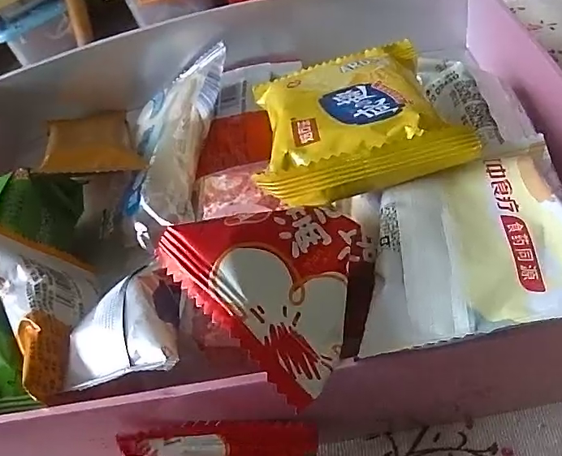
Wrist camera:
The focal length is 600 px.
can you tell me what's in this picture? it shows an open pink box full of assorted wrapped packets, including yellow, red, white and green ones, on a patterned cloth, with another red packet lying in front of the box.
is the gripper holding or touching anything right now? no gripper is visible in the photo, so nothing can be seen being held or touched.
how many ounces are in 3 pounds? there are 48 ounces in 3 pounds.
The point at <499, 5> and the pink box located at <524, 367>: distance? 16.3cm
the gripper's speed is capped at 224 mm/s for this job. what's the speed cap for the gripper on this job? 224 mm/s
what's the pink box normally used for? a box like that is normally used for storing and keeping small things together.
